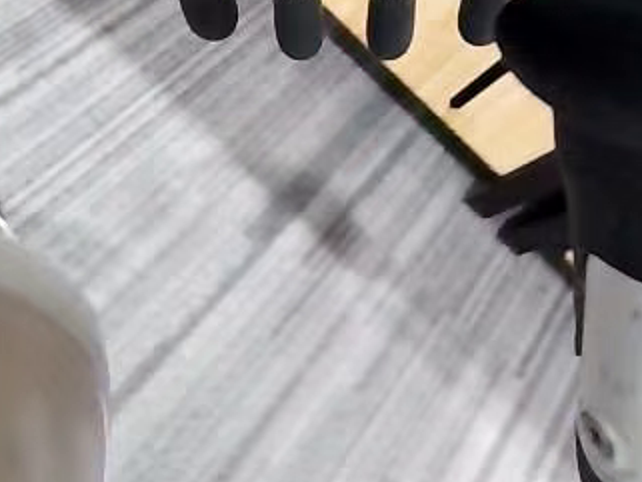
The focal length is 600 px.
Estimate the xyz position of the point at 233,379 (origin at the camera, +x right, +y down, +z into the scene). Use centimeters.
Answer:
(-8.6, 13.6, 61.8)

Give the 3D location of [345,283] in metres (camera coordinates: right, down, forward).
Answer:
(0.028, 0.046, 0.682)

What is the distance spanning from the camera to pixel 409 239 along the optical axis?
72.4 centimetres

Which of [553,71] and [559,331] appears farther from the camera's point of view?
[559,331]

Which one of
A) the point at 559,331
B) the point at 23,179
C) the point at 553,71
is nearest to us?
the point at 553,71

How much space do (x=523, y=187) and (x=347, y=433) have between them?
1.141 feet

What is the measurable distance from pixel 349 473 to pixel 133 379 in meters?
0.24

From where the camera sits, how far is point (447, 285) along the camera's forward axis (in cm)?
72.9

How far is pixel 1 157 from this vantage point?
586 mm

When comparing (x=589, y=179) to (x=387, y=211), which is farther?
(x=387, y=211)

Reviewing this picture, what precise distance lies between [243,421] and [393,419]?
0.542 feet

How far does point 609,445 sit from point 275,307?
567mm

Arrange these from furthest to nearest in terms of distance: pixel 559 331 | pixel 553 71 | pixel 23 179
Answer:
pixel 559 331 → pixel 23 179 → pixel 553 71

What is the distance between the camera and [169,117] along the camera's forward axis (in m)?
0.65

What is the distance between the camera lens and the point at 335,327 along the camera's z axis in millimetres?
667

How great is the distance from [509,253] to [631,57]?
2.455 ft

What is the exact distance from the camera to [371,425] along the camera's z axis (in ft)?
2.16

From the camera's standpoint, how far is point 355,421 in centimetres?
65.3

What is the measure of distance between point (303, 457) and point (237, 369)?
0.11 metres

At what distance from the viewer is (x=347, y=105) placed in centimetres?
73.2

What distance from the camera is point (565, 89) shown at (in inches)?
2.60

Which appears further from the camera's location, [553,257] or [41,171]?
[553,257]

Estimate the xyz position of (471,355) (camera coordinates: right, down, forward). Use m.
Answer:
(0.179, 0.135, 0.721)
